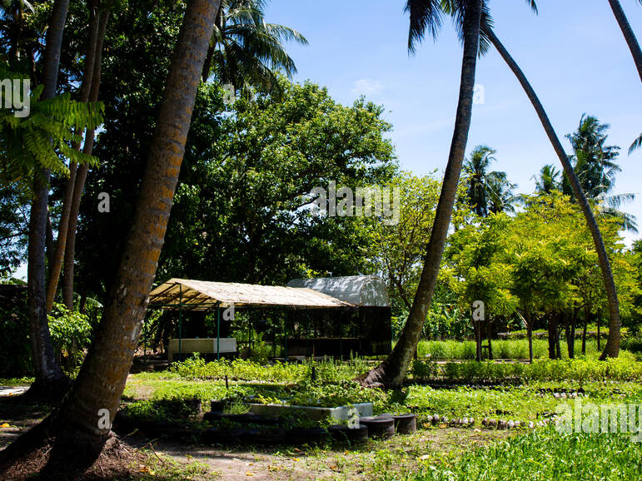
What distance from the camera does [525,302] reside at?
23.5 meters

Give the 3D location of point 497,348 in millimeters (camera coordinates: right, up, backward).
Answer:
(10363, -6326, -37488)

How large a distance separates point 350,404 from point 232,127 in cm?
2461

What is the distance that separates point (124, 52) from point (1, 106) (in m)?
21.6

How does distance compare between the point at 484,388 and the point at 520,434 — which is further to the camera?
the point at 484,388

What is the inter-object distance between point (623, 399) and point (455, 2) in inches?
501

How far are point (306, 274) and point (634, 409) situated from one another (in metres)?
25.3

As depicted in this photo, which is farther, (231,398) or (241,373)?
(241,373)

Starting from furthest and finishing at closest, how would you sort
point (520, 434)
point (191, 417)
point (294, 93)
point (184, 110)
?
1. point (294, 93)
2. point (191, 417)
3. point (520, 434)
4. point (184, 110)

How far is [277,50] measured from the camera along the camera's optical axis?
2898cm

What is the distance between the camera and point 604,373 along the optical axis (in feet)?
60.4

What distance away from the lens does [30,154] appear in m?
4.38

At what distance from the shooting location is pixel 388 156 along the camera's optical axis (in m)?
34.0

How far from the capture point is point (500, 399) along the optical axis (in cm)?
1360

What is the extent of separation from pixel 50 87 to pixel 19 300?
33.7 feet

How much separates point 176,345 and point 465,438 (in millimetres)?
18733

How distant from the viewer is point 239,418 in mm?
10340

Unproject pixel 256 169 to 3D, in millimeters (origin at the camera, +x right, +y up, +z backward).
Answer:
(-3131, 3505, -32188)

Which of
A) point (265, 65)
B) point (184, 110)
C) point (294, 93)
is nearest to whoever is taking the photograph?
point (184, 110)

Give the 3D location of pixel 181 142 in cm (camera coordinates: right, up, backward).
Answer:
(-139, 98, -658)

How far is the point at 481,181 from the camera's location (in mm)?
48839

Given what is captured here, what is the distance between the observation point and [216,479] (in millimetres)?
7038

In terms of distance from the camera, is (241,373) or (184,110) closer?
(184,110)
